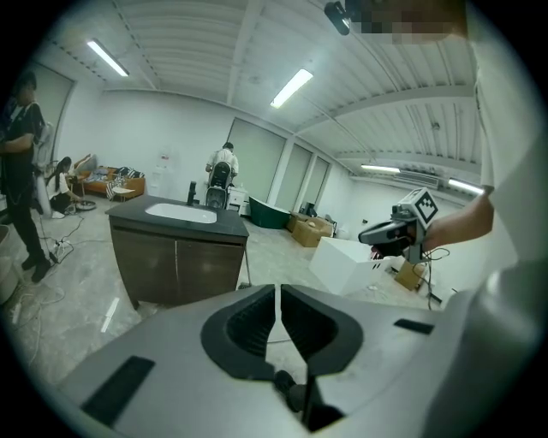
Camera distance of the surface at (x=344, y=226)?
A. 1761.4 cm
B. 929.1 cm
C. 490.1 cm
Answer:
C
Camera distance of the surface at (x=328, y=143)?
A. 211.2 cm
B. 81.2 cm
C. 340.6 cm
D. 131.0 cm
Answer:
C
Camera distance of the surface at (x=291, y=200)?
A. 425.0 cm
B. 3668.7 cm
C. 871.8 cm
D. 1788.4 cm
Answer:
A
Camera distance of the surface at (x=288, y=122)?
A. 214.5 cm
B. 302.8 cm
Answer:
B
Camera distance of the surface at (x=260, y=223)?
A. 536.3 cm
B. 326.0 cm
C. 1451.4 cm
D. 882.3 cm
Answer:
B
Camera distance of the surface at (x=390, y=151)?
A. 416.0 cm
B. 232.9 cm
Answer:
B
